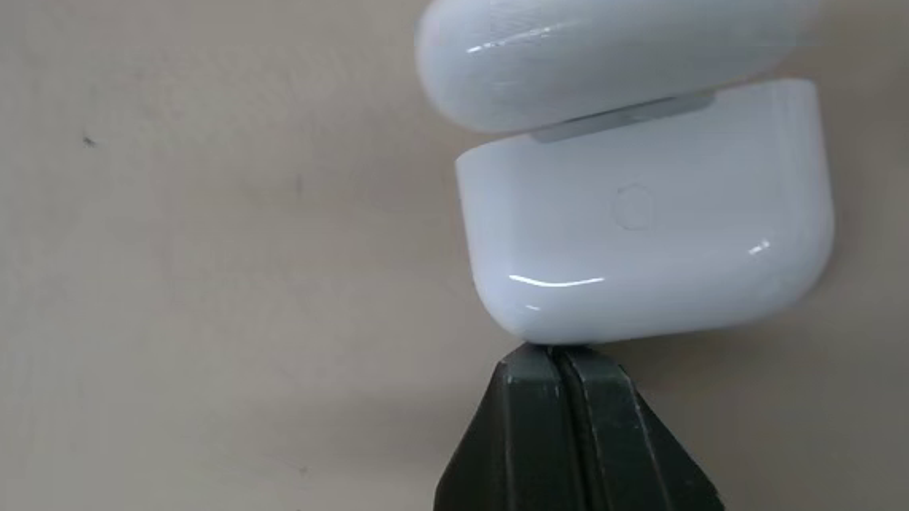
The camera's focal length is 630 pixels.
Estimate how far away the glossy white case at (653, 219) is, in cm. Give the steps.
Physical span: about 4.5 cm
Endpoints: (469, 250), (829, 190)
Span in the image = sqrt((829 - 469)^2 + (250 - 190)^2) = 365 px
Depth = focal length * physical span / span in the image = 630 * 4.5 / 365 = 7.8 cm
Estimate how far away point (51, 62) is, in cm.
11.8
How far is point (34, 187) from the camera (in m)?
0.119
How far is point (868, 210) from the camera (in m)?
0.082
